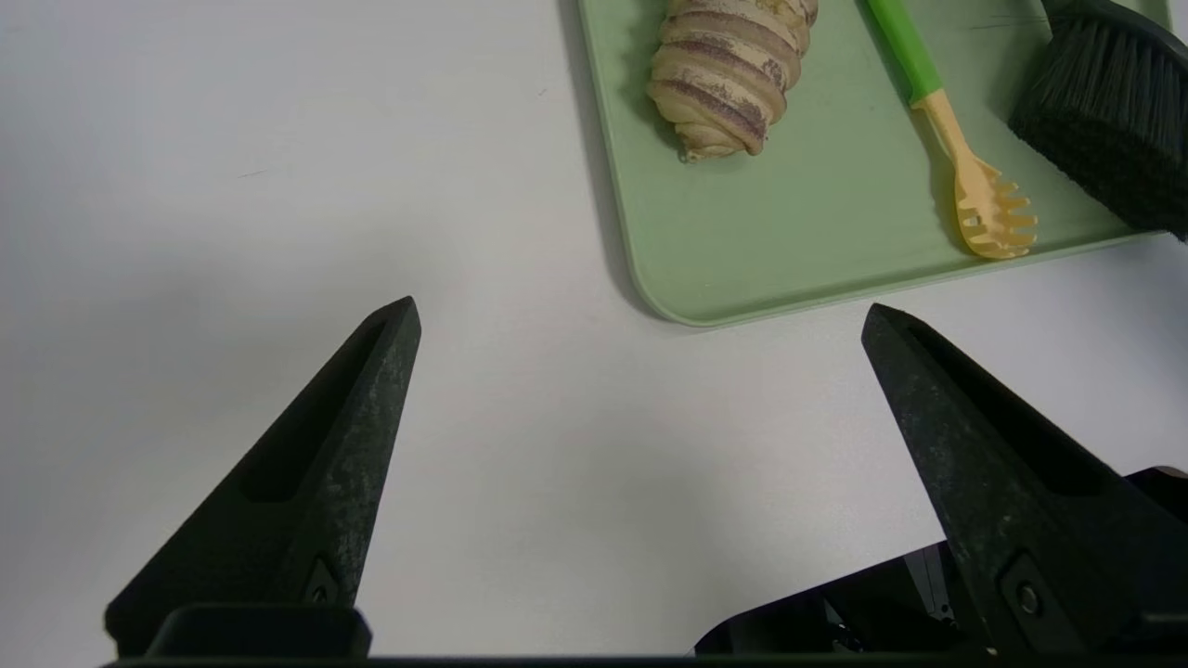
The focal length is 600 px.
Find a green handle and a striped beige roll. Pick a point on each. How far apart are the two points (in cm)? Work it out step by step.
Green handle: pixel (925, 75), depth: about 31.2 cm
Striped beige roll: pixel (728, 57), depth: about 24.8 cm
Offset across the image: about 12.1 cm
Depth offset = 31.2 - 24.8 = 6.4 cm
Distance = sqrt(offset across the image^2 + depth offset^2) = sqrt(12.1^2 + 6.4^2) = 13.7 cm
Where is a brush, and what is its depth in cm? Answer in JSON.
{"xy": [1099, 117], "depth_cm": 30.8}
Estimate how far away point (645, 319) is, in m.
0.280
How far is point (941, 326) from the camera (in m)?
0.328
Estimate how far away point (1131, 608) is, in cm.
6.6
